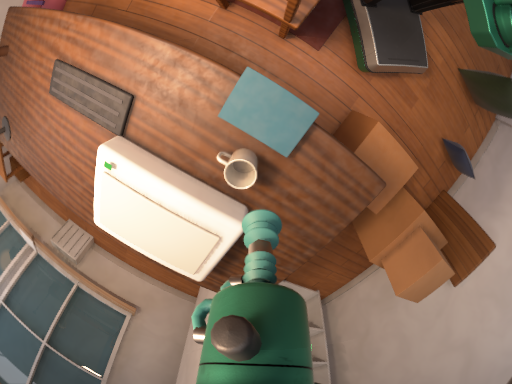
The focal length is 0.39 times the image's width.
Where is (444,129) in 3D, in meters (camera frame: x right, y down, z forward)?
(1.620, -0.537, 1.134)

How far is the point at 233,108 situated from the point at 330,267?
2.04 metres

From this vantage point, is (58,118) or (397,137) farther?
(397,137)

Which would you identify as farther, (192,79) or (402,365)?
(402,365)

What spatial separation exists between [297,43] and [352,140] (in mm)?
691

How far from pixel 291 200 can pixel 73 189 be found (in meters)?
1.05

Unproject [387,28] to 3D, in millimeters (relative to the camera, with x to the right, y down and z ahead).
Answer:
(725, -902, 679)

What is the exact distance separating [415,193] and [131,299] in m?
3.39

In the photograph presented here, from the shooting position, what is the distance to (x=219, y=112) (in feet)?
1.79

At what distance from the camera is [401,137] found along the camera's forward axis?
123.7cm

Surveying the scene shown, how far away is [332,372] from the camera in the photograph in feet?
4.95

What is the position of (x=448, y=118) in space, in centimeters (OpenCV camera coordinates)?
(164.4, -62.8, 107.8)

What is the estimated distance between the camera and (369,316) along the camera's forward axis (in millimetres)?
1636

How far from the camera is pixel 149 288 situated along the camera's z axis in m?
2.24

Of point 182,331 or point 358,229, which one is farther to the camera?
point 182,331

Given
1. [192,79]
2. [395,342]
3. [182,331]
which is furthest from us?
[182,331]

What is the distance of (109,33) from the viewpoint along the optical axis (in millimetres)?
391

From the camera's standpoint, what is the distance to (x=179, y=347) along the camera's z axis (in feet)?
6.05

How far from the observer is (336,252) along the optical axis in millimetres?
1885

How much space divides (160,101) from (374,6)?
1.18m

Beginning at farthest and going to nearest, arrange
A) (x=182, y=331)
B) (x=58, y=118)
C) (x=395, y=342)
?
1. (x=182, y=331)
2. (x=395, y=342)
3. (x=58, y=118)

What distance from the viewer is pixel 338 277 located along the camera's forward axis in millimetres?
2116

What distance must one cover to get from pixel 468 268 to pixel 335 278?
1519 millimetres
